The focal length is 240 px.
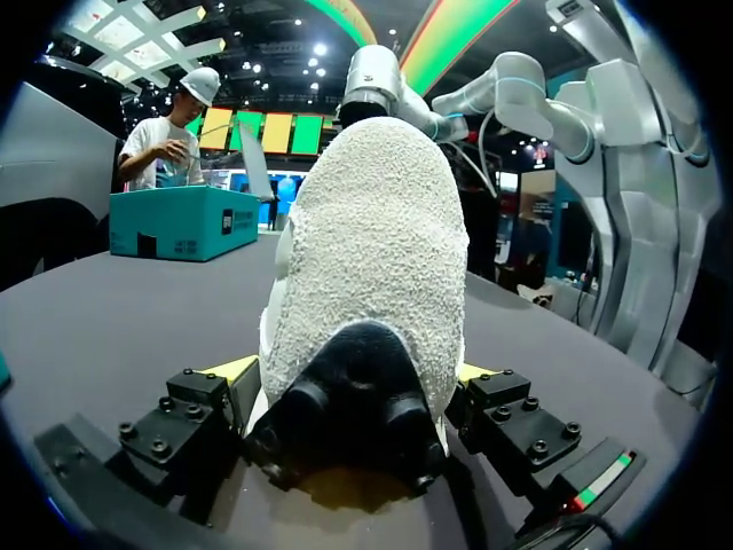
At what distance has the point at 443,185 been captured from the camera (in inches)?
2.78

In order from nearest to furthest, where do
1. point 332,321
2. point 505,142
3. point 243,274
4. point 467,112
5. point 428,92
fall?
point 332,321
point 243,274
point 467,112
point 505,142
point 428,92

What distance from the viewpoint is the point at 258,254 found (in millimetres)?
508

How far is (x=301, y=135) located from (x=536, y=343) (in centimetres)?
590.3

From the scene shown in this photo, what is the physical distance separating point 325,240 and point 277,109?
20.486ft

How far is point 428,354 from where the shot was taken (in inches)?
2.53

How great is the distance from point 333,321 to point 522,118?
55.6 centimetres

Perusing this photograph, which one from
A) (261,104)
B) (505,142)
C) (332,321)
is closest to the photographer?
(332,321)

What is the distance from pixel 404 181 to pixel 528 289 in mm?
2433

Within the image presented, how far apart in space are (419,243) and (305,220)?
34 mm

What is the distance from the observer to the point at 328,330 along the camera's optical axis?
0.210 ft

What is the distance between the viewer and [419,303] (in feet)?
0.214

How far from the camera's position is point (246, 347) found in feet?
0.530

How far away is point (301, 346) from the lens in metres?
0.065

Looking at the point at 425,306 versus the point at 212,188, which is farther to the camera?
the point at 212,188

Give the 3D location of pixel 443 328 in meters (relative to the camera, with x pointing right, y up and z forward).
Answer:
(0.025, -0.016, 0.067)

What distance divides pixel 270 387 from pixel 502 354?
0.205 meters

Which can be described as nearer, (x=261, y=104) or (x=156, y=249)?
(x=156, y=249)

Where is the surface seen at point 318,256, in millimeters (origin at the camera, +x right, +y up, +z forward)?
(-11, 5, 68)

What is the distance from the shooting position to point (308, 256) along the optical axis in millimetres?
69

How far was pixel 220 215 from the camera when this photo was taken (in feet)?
1.396

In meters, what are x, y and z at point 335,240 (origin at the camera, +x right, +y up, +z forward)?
(-0.007, 0.010, 0.067)

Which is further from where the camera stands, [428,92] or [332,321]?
[428,92]
